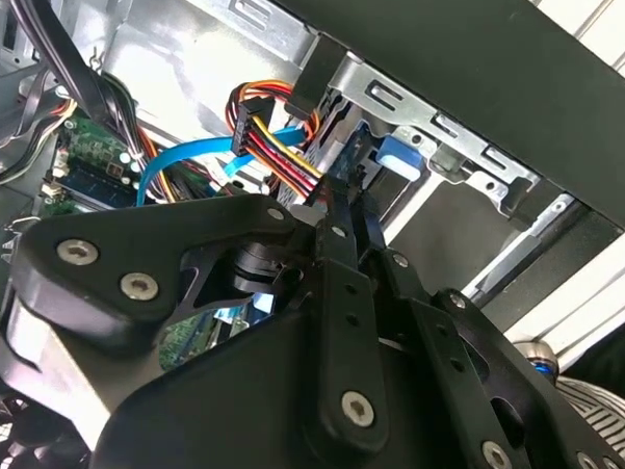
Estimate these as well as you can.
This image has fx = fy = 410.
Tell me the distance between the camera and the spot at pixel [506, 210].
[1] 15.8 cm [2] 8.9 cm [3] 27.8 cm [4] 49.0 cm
1

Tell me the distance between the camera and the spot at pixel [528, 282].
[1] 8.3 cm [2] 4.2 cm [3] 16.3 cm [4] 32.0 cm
3

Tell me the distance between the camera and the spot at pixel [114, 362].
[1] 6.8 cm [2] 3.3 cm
1

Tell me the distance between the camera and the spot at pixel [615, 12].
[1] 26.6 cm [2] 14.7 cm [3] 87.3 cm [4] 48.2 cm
1

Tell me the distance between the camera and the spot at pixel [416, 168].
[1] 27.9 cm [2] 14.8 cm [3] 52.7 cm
2

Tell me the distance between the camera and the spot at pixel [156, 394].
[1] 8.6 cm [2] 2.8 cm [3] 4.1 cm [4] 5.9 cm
4

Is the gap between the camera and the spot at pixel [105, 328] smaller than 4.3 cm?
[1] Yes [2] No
2

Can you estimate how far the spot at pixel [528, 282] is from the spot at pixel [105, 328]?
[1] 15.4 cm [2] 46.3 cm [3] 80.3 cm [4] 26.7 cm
1

